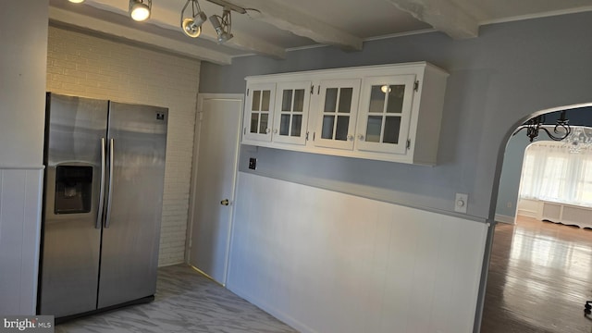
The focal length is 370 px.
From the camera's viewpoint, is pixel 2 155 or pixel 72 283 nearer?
pixel 2 155

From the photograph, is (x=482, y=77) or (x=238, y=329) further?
(x=238, y=329)

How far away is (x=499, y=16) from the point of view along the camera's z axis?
2.08 meters

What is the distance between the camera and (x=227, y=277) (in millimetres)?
3936

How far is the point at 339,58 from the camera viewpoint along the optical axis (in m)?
2.96

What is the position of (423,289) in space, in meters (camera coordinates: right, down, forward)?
(0.83, 0.80, 2.39)

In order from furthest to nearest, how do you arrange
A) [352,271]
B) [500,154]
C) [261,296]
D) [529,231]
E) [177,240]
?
[529,231], [177,240], [261,296], [352,271], [500,154]

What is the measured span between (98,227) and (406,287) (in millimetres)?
2431

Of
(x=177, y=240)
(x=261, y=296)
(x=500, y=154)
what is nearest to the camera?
(x=500, y=154)

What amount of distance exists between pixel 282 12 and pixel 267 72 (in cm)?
127

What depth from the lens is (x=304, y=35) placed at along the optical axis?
256 centimetres

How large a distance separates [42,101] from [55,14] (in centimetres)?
96

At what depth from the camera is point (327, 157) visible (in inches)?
118

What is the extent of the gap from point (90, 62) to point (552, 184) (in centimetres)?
1136

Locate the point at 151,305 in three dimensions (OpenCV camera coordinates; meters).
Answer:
(-1.34, 1.29, 3.38)

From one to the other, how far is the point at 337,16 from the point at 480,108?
1.07 m

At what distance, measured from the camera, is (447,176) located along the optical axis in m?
2.32

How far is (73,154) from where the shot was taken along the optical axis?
9.14ft

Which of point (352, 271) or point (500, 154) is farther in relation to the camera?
point (352, 271)

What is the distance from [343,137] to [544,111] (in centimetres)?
116

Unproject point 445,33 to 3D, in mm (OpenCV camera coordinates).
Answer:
(948, -843, 2322)

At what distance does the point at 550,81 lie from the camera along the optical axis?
1969 mm

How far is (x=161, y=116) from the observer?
3.26 meters
